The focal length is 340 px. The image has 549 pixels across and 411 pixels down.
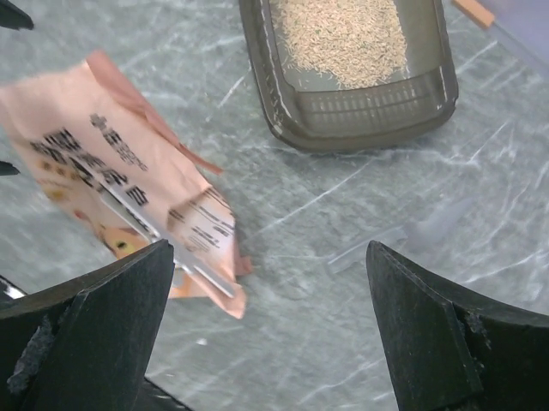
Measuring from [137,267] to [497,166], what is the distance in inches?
22.13

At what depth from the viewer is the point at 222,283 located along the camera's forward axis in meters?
0.317

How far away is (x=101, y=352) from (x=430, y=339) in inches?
3.42

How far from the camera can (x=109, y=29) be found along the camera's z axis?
0.454 metres

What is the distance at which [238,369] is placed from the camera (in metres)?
0.432

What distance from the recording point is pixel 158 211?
306 millimetres

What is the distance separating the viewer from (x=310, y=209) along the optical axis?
0.467 m

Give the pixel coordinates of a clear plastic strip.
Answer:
[403, 240]

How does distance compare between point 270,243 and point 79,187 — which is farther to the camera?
point 270,243

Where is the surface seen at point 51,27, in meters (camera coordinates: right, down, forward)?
(-0.304, -0.234, 0.444)

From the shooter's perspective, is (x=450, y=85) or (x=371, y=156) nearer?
(x=450, y=85)

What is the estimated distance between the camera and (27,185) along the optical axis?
0.420m

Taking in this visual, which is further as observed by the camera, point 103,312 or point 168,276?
point 168,276

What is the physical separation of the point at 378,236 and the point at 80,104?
15.31 inches

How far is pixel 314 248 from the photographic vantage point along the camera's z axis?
46.2cm

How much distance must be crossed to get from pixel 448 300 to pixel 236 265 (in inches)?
14.92

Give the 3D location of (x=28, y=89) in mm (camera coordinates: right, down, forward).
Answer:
(-213, -97, 282)

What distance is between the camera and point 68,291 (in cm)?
8.7
